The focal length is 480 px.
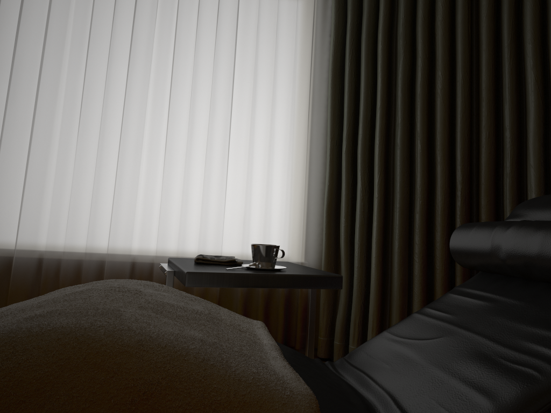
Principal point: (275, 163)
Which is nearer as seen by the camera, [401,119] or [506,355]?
[506,355]

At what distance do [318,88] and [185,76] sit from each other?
733 mm

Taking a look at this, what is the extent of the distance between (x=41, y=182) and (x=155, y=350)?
1.98 meters

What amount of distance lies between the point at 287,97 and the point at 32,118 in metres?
1.33

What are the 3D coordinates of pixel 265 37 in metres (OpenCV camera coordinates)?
(-0.06, -0.71, 2.68)

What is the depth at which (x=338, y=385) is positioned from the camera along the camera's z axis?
1.01 metres

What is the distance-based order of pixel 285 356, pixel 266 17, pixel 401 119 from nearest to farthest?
pixel 285 356, pixel 401 119, pixel 266 17

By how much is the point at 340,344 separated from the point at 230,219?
0.84 meters

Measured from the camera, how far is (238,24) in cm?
266

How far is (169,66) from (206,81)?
213 millimetres

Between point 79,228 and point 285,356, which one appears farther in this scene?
point 79,228

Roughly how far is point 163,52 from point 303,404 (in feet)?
7.16

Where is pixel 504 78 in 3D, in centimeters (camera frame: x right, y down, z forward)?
(102, -38, 212)

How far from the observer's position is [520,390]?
77cm

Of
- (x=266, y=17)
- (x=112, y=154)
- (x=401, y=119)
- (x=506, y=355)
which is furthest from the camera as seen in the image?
(x=266, y=17)

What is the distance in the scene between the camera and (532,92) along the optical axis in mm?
2026

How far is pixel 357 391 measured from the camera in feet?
3.39

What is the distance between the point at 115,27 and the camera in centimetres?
252

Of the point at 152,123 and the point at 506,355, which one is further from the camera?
the point at 152,123

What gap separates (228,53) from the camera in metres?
2.62

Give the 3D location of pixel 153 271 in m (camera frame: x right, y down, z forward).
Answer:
(-0.62, 0.55, 2.42)

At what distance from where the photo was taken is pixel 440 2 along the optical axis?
2286mm

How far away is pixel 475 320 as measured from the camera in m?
1.09
